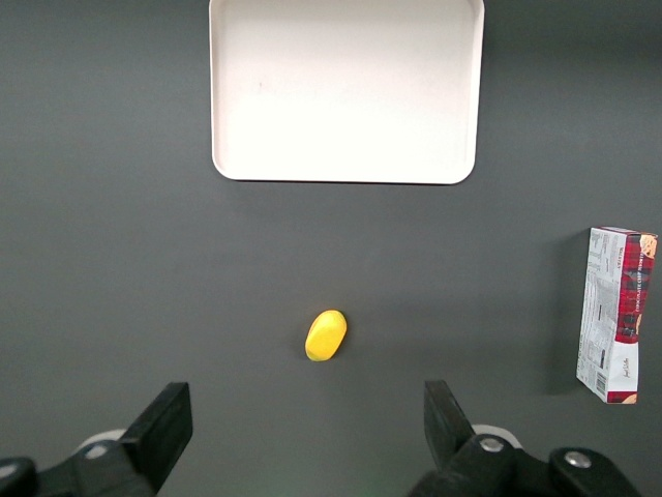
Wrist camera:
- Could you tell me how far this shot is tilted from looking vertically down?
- 9°
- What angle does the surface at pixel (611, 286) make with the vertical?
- 2°
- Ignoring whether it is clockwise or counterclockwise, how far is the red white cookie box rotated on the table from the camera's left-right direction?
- 89°
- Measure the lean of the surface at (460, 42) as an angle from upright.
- 90°
